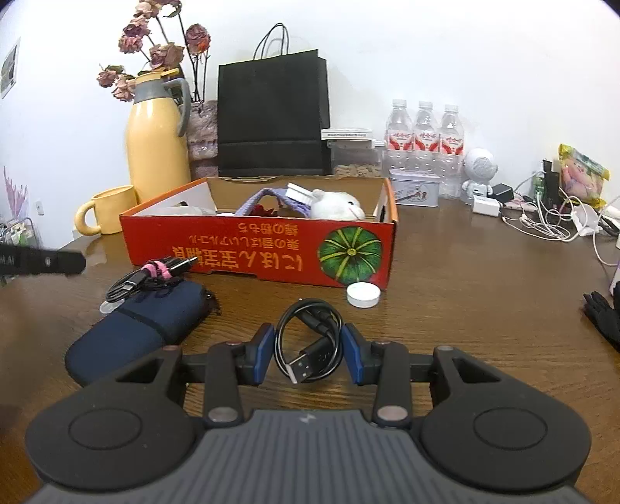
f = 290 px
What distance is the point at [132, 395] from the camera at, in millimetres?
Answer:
~54mm
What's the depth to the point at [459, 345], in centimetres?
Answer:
~19.9cm
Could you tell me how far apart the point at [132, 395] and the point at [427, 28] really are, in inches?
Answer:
~31.2in
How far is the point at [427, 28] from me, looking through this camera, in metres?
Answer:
~0.480m
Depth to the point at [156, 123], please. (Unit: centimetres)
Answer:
~47.3cm
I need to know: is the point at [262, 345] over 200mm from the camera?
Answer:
no
